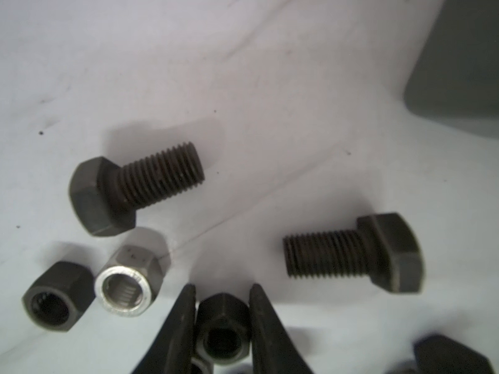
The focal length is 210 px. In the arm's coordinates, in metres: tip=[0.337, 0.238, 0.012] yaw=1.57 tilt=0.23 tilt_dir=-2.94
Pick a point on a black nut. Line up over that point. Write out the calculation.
Black nut: pixel (222, 333)
Where the gripper would land: (222, 300)
Gap right in the picture ≈ 0.000 m
Gap up in the picture ≈ -0.007 m
Picture right, in the arm's axes = (cos(yaw), sin(yaw)) = (cos(1.57), sin(1.57)) = (0.001, 1.000)
Picture up, in the arm's axes = (-sin(yaw), cos(yaw)) = (-1.000, 0.001)
Move = gap right * picture right + gap up * picture up = 0.000 * (0.001, 1.000) + (-0.007) * (-1.000, 0.001) = (0.007, 0.000) m
Goal = tip + move = (0.337, 0.238) + (0.007, 0.000) = (0.344, 0.238) m
Length of the move = sqrt(0.007^2 + 0.000^2) = 0.007 m
Already lined up (within 0.02 m)? 0.007 < 0.02, so yes
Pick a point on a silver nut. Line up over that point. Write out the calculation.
Silver nut: pixel (129, 281)
Where the gripper would land: (222, 300)
Gap right in the picture ≈ -0.040 m
Gap up in the picture ≈ 0.011 m
Picture right, in the arm's axes = (cos(yaw), sin(yaw)) = (cos(1.57), sin(1.57)) = (0.001, 1.000)
Picture up, in the arm's axes = (-sin(yaw), cos(yaw)) = (-1.000, 0.001)
Move = gap right * picture right + gap up * picture up = -0.040 * (0.001, 1.000) + 0.011 * (-1.000, 0.001) = (-0.011, -0.040) m
Goal = tip + move = (0.337, 0.238) + (-0.011, -0.040) = (0.326, 0.198) m
Length of the move = sqrt((-0.011)^2 + (-0.040)^2) = 0.041 m
Already lined up (within 0.02 m)? 0.041 >= 0.02, so no
